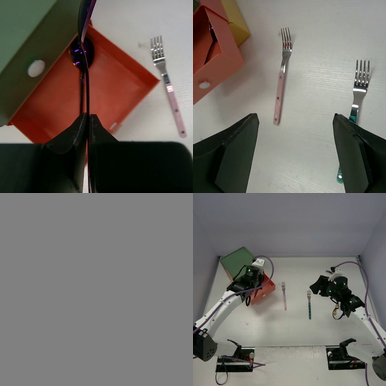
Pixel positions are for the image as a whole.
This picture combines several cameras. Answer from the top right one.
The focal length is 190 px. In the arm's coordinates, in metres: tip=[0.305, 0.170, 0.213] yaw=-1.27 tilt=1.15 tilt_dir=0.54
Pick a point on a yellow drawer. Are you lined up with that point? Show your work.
Yellow drawer: pixel (233, 19)
Spot straight below the gripper: (355, 128)
Error right in the picture ≈ -0.253 m
Error up in the picture ≈ 0.261 m
Picture right, in the arm's axes = (cos(yaw), sin(yaw)) = (cos(-1.27), sin(-1.27)) = (0.296, -0.955)
Picture up, in the arm's axes = (-sin(yaw), cos(yaw)) = (0.955, 0.296)
Move = error right × picture right + error up × picture up = -0.253 × (0.296, -0.955) + 0.261 × (0.955, 0.296) = (0.174, 0.319) m
New position = tip + move = (0.305, 0.170) + (0.174, 0.319) = (0.479, 0.489) m
Distance to move = √(0.174² + 0.319²) = 0.363 m
Lined up (within 0.02 m)? 0.363 ≥ 0.02, so no
